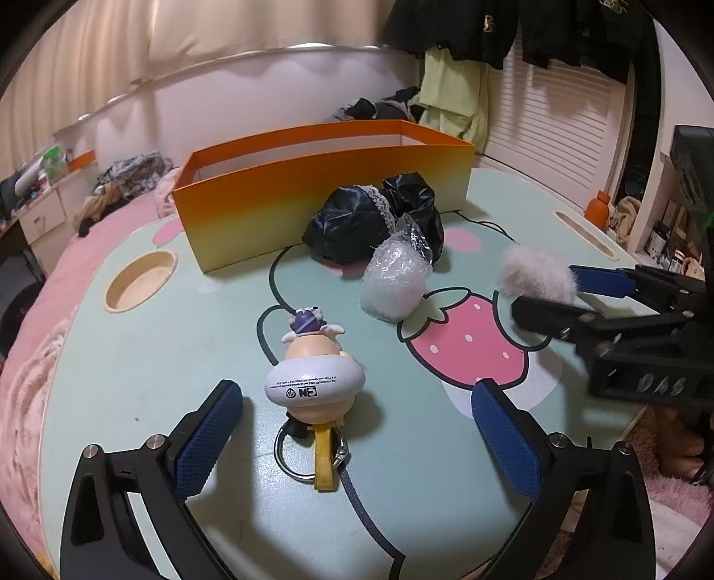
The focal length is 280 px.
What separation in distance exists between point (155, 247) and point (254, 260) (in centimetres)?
12.8

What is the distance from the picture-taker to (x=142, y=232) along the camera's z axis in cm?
23.8

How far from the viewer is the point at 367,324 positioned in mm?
141

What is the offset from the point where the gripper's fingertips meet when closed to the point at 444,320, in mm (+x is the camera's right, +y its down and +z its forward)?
(47, -26, 12)

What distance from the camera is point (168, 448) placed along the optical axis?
0.192 feet

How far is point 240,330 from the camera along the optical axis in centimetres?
13.9

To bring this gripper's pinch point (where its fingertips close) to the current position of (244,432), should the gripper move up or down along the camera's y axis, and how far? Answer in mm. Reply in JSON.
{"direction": "down", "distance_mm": 19}

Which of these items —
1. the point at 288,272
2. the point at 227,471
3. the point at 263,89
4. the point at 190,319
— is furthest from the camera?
the point at 263,89

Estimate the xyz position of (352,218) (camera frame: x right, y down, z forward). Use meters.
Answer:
(-0.003, -0.047, 0.147)

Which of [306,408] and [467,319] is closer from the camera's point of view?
[306,408]

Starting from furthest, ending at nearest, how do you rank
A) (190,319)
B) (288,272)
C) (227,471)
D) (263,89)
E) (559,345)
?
1. (263,89)
2. (288,272)
3. (190,319)
4. (559,345)
5. (227,471)

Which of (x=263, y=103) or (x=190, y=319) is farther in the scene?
(x=263, y=103)

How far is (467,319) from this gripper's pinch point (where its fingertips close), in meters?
0.07

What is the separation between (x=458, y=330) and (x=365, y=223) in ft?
0.25

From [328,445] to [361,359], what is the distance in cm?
4.7

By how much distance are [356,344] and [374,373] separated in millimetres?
18

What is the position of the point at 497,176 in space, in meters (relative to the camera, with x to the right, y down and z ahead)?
(0.205, -0.187, 0.334)

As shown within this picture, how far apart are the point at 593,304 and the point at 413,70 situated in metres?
1.62

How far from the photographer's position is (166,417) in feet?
0.33

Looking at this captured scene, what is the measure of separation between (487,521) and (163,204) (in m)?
0.74

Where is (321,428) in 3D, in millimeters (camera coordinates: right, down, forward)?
(-13, 45, 92)

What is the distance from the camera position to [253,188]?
5.91 inches

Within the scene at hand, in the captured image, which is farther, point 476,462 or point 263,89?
point 263,89

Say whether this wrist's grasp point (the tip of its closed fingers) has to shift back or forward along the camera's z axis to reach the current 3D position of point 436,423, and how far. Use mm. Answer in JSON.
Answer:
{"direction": "back", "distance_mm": 28}

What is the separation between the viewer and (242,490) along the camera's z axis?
8.1cm

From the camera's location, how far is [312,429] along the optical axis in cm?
9.7

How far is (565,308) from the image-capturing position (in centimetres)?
9.7
